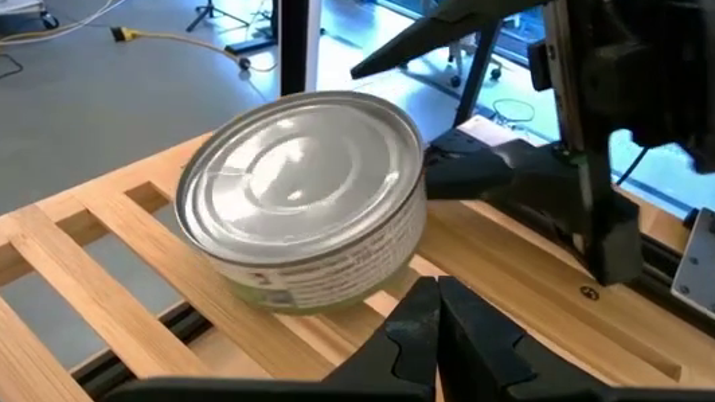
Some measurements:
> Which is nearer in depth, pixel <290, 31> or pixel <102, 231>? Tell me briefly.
Pixel <102, 231> is the nearer one.
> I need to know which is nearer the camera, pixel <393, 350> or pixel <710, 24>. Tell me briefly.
Pixel <393, 350> is closest.
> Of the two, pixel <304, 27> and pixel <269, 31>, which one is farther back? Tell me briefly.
That would be pixel <269, 31>.
